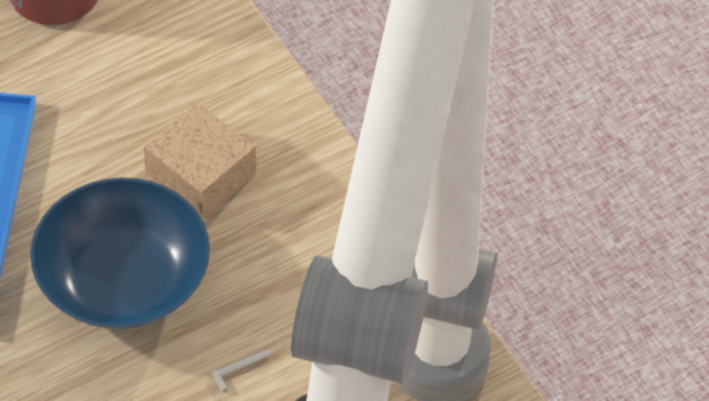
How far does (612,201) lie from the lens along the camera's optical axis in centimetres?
290.2

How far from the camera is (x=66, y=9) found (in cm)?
222.3

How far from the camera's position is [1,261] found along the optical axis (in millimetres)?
2093

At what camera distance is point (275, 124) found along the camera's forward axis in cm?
218.9

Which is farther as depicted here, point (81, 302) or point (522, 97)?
point (522, 97)

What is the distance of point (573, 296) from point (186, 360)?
0.857 m

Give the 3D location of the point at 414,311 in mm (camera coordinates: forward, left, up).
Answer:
(1460, -33, -62)

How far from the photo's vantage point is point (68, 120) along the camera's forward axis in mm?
2187

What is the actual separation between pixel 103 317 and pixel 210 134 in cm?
18.1

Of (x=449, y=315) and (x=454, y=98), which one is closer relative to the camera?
(x=454, y=98)

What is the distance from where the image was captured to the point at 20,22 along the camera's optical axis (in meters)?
2.245

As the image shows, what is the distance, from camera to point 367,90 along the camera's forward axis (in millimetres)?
2982

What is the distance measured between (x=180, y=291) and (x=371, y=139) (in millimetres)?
630

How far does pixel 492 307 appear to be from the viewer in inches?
111.02

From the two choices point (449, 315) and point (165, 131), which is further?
point (165, 131)

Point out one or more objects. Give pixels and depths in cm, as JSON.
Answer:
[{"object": "box", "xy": [201, 159], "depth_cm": 212.1}, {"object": "bowl", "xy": [119, 252], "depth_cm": 210.9}]

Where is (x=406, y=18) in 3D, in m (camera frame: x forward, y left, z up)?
(1.469, -0.029, 0.102)

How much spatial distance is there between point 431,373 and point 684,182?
96.7cm
